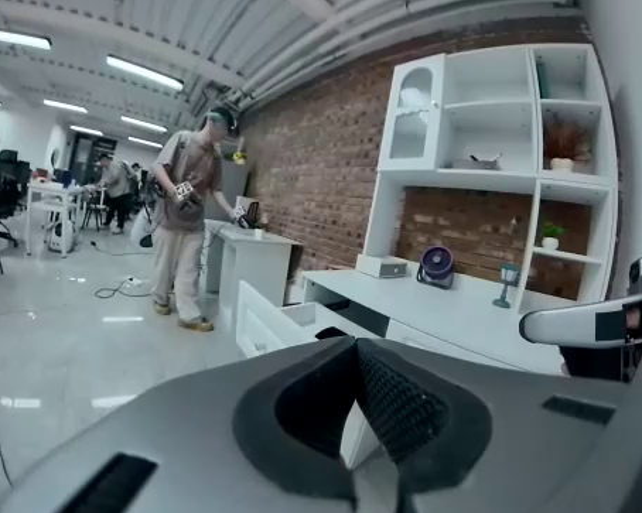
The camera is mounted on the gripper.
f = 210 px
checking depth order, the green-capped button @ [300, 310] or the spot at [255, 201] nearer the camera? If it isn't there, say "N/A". N/A
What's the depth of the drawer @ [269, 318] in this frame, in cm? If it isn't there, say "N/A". 52 cm.
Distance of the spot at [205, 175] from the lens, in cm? 140 cm.
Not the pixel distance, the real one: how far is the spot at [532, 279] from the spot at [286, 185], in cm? 213 cm.
